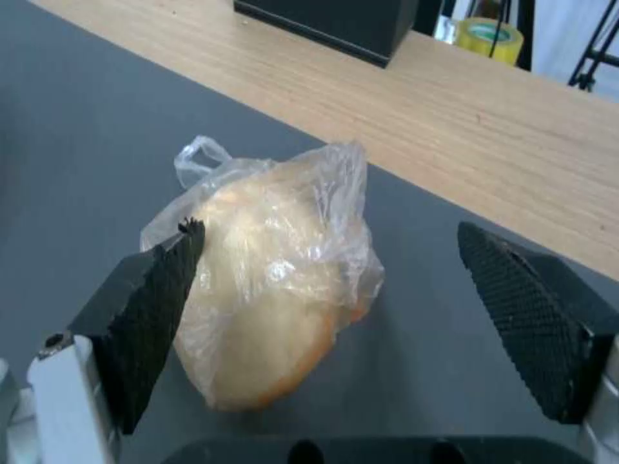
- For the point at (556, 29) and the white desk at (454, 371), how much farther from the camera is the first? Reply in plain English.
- I don't see a white desk.
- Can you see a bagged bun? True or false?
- true
